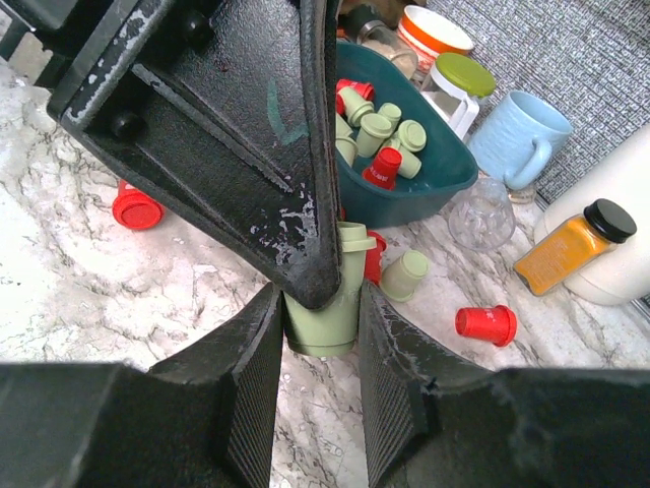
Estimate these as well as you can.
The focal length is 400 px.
Relative to the camera, is the spot at pixel column 472, row 177 nearer than the spot at pixel column 273, row 86? Return a boolean.
False
The spot at pixel column 177, row 270 is it farther from camera than the spot at pixel column 501, row 307? Return a boolean.
False
Length of the straight line joining the spot at pixel column 273, row 86 and the spot at pixel column 501, row 307?
316 millimeters
Find the distance between the spot at pixel column 120, row 156 and the camera.
102 millimeters
